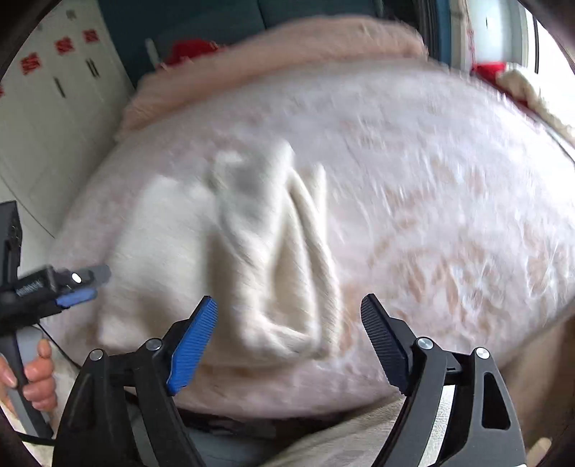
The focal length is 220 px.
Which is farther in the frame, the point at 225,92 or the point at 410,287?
the point at 225,92

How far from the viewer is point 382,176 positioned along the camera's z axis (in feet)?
0.927

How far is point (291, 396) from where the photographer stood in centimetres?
16.4

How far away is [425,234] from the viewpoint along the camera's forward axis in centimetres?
22.3

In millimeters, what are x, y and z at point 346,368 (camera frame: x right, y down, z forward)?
(52, 111, 169)

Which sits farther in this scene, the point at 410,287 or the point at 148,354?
the point at 410,287

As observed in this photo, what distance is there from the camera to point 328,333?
16.1 cm

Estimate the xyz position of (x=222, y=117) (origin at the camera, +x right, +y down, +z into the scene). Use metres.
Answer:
(-0.177, -0.340, 0.520)

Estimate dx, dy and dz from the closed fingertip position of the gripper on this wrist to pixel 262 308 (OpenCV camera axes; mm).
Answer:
(-20, 14, 36)

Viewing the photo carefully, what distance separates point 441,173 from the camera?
271mm

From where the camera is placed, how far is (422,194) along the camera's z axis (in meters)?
0.252

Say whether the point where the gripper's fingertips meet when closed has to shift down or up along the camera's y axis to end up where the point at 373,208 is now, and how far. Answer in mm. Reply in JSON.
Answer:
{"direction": "up", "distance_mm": 76}

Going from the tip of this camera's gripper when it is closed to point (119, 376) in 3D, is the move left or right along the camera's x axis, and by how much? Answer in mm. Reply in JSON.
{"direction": "left", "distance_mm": 61}

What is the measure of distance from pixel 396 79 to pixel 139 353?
2.906 ft

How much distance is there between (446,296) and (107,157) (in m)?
1.101

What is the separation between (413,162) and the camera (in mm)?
291

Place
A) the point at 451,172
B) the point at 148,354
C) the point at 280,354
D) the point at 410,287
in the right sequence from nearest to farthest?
the point at 148,354 < the point at 280,354 < the point at 410,287 < the point at 451,172

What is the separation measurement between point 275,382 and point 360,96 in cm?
62.2

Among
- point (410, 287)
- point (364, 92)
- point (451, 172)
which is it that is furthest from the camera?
point (364, 92)

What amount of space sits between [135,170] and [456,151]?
740 mm

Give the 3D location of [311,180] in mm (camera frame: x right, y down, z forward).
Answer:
(30, -80, 279)

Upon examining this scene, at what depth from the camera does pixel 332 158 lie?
325 millimetres

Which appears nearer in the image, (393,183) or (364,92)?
(393,183)

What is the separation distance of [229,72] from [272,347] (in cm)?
103.4

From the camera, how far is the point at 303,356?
0.154m

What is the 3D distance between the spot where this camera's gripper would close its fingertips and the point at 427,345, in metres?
0.082

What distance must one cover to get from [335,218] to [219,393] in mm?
227
